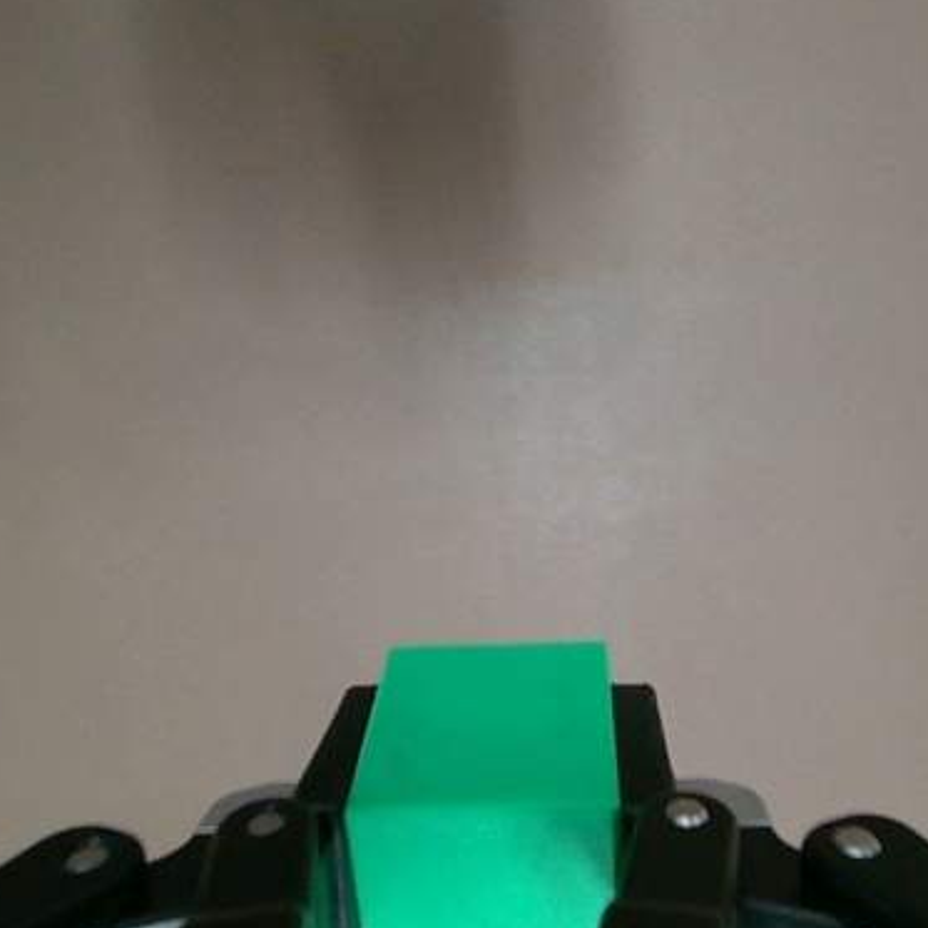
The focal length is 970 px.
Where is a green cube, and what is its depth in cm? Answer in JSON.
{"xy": [486, 804], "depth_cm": 11.7}
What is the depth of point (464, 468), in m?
0.340
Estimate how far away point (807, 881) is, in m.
0.108
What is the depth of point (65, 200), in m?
0.306
